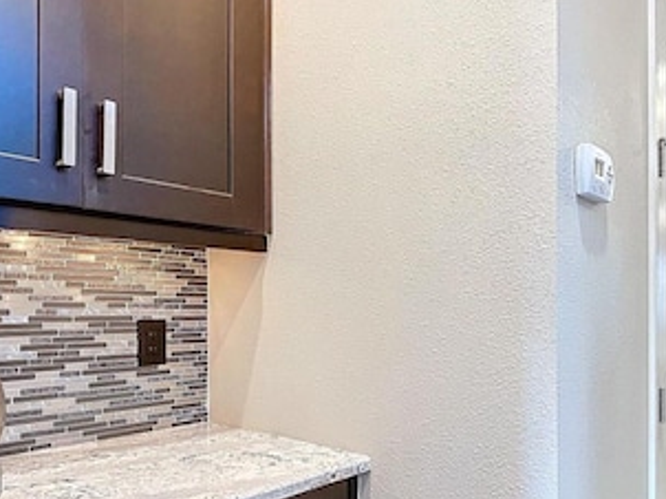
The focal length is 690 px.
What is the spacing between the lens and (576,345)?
1.20m

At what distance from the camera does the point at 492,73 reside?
4.10ft

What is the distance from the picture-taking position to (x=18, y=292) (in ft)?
5.05

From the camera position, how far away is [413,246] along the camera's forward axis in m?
1.37

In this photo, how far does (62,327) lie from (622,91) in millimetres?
1343

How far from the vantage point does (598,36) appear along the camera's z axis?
52.5 inches

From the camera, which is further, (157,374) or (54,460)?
(157,374)

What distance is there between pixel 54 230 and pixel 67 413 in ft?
1.60

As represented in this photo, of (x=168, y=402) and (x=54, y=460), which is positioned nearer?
(x=54, y=460)

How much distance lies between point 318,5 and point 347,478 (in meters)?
1.03

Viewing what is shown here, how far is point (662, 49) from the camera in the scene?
68.7 inches

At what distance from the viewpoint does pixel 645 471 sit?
5.08 ft

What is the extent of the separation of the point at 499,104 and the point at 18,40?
32.5 inches

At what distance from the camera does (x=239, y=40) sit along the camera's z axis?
1632mm

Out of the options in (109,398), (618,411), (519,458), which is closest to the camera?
(519,458)

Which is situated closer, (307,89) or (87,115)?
(87,115)

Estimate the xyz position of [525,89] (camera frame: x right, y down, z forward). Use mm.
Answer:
(341, -277, 1198)

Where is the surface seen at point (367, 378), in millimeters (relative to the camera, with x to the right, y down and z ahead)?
(77, 275, 1440)

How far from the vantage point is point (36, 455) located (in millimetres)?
1515

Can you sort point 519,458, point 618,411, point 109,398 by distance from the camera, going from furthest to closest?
1. point 109,398
2. point 618,411
3. point 519,458

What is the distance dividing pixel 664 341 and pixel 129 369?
1358mm

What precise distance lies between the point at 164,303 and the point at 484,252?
2.98 feet

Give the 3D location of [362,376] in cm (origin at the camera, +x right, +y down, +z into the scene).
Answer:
(7, 27, 145)
